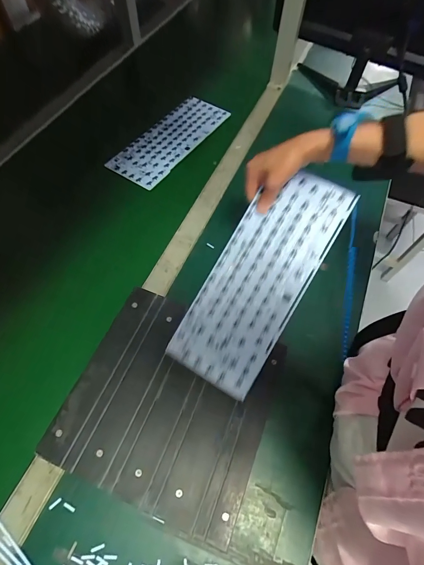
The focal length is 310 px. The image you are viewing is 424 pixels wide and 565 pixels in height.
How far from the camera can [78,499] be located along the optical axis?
14.13 inches

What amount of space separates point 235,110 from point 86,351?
809 millimetres

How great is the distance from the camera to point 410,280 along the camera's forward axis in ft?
4.61

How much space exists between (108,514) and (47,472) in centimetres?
9.1

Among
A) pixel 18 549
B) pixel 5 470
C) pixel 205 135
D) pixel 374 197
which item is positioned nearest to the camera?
pixel 18 549

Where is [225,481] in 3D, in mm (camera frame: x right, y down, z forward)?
(15, 236, 363)

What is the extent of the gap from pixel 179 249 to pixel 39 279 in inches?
14.68

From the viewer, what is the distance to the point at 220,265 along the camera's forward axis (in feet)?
1.43

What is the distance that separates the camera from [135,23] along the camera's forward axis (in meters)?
0.83

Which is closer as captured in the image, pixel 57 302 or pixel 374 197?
pixel 374 197

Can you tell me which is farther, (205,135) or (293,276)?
(205,135)

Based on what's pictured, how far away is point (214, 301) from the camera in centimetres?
42.8

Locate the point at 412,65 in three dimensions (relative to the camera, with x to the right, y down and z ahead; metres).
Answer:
(0.455, -0.494, 0.695)

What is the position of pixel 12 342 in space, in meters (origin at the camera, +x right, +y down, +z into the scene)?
(-0.441, 0.133, 0.674)

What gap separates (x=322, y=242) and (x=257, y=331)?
0.15m

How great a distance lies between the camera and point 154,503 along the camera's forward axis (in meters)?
0.35

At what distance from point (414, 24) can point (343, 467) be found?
2.879 feet

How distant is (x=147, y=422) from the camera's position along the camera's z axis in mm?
385

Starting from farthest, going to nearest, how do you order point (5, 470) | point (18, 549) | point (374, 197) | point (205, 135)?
point (205, 135), point (5, 470), point (374, 197), point (18, 549)

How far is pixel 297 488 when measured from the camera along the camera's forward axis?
377 mm

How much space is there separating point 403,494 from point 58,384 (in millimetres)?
693

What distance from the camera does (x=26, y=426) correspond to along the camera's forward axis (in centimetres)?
63.5

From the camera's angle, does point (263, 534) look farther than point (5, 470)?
No
